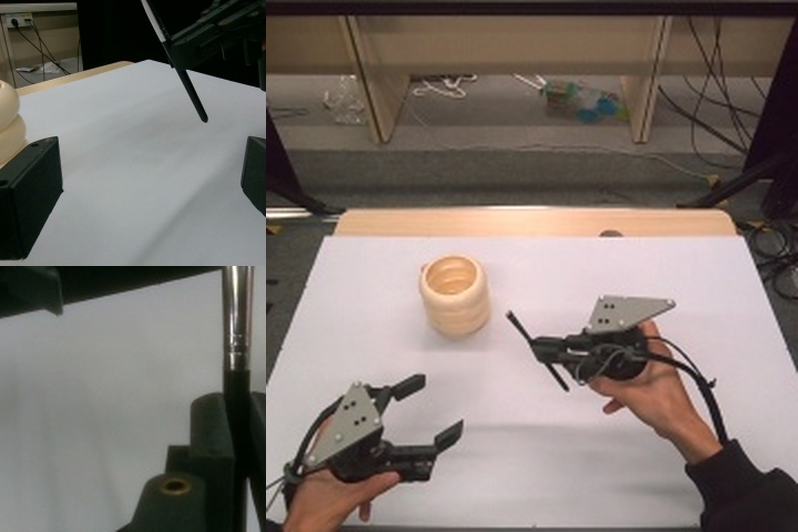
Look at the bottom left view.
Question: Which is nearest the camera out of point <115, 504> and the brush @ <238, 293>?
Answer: Between point <115, 504> and the brush @ <238, 293>, the lens is nearest to the brush @ <238, 293>.

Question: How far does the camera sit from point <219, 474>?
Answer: Point <219, 474> has a depth from the camera of 6.8 cm.

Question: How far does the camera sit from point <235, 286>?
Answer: Point <235, 286> has a depth from the camera of 8.1 cm.

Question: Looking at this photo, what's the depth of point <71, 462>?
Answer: Looking through the camera, point <71, 462> is about 29.5 cm away.

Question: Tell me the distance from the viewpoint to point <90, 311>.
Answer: Point <90, 311> has a depth from the camera of 46.7 cm.

